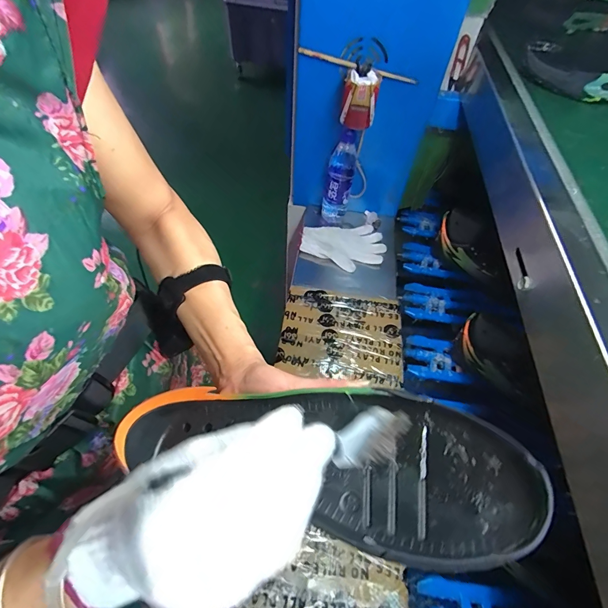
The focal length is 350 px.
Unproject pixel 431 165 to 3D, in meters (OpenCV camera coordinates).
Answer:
(0.295, -0.323, 0.808)

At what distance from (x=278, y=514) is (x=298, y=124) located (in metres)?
0.805

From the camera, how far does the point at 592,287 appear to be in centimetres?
30.5

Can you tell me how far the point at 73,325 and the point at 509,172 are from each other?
51.7 cm

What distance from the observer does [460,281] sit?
840mm

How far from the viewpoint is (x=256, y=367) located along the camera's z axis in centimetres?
30.9

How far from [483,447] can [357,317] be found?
50.9cm

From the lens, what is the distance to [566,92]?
540 mm

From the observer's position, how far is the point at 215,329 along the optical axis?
33.8cm

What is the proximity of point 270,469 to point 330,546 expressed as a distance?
38.9cm

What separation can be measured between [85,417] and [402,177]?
2.721 ft

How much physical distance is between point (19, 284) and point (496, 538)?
0.953 feet

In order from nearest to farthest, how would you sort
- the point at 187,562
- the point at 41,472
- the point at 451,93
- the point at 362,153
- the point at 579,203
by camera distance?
the point at 187,562, the point at 41,472, the point at 579,203, the point at 451,93, the point at 362,153

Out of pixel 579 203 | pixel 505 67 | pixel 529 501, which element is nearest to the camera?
pixel 529 501

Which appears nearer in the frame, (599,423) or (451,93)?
(599,423)

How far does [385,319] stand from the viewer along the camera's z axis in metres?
0.731

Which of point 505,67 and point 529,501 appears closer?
point 529,501

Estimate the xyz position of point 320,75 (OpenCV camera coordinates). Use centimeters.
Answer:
(3.1, -44.3, 67.6)

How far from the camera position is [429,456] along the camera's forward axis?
236 mm

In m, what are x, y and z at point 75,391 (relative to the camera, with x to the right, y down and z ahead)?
(-0.174, 0.067, 0.266)

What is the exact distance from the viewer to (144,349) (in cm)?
37.9

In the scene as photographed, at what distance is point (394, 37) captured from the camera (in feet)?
2.393

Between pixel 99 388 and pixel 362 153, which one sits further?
pixel 362 153
